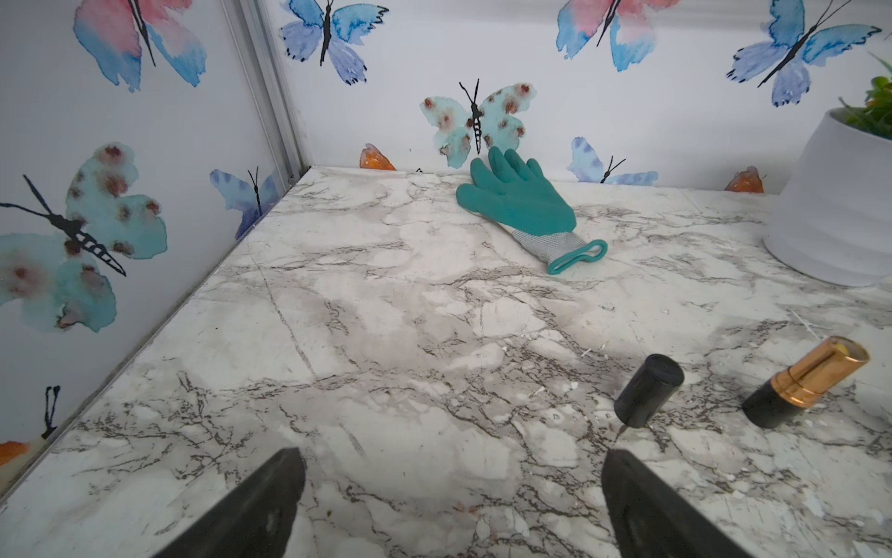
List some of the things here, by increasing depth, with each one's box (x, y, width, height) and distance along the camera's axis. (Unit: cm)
black cylindrical cap: [614, 354, 70, 74], 16.2 cm
gold and black lipstick: [742, 336, 128, 92], 17.2 cm
teal glove: [456, 147, 151, 127], 36.3 cm

